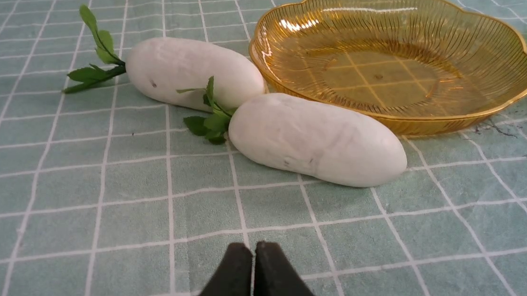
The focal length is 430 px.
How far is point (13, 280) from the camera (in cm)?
25.1
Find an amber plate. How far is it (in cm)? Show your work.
Position in the image: (395, 77)
Opposite edges: (267, 12), (517, 101)
Size in pixels = sqrt((517 - 267)^2 + (101 - 12)^2) = 265 px
Actual size: about 24.5 cm
Depth = focal length * actual size / size in pixels = 430 * 24.5 / 265 = 39.8 cm
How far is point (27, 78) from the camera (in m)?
0.426
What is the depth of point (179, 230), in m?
0.281
